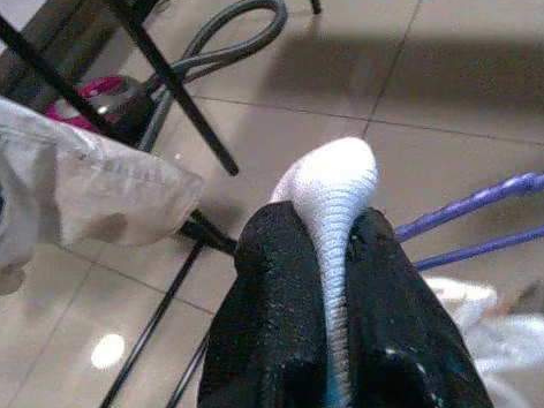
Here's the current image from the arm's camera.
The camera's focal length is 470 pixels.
Camera distance of point x=319, y=120? Report lengths in millimeters. Tell me briefly. 1071 mm or so.
Camera distance of point x=141, y=391? Report lengths in millimeters. Tell me briefly. 939 mm or so.
Camera distance of point x=372, y=172? Report lengths in millimeters. Tell me briefly. 81 mm or so.
Camera distance of point x=68, y=134? Report lengths in millimeters. Tell me briefly. 497 mm or so.
